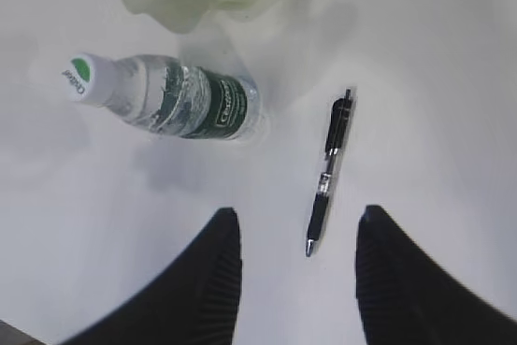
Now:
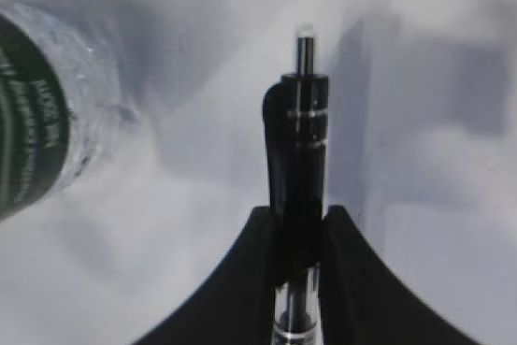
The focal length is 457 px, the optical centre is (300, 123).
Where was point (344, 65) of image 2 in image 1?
[334, 98]
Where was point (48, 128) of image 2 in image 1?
[241, 107]
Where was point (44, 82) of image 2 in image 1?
[242, 95]
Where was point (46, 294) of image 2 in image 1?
[224, 187]
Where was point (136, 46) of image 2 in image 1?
[269, 91]
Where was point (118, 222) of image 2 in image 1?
[254, 156]
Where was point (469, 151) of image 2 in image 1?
[375, 129]
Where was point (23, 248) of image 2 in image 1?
[219, 167]
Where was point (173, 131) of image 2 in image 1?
[277, 121]
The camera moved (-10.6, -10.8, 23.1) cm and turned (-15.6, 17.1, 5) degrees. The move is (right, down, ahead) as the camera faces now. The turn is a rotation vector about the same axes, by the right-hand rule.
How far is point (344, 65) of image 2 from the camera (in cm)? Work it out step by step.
In image 1: (334, 98)
Lens distortion: small
Without the rotation = (334, 98) rotated by (15.6, -17.1, -5) degrees = (185, -32)
Disparity in x = 185 − 344 = -159 px
Pixels from centre = 185 − 300 = -115 px
Depth = (focal length × move right − pixels from centre × move ahead) / disparity = (457 × (-10.6) − (-115) × 23.1) / (-159) = (-4844.2 − (-2656.5)) / (-159) = -2187.7 / (-159) = 13.8 cm
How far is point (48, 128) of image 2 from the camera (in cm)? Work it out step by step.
In image 1: (241, 107)
Lens distortion: small
Without the rotation = (241, 107) rotated by (15.6, -17.1, -5) degrees = (77, -18)
Disparity in y = -18 − 128 = -146 px
Pixels from centre = -18 − 123 = -141 px
Depth = (focal length × move down − pixels from centre × move ahead) / disparity = (457 × (-10.8) − (-141) × 23.1) / (-146) = (-4935.6 − (-3257.1)) / (-146) = -1678.5 / (-146) = 11.5 cm
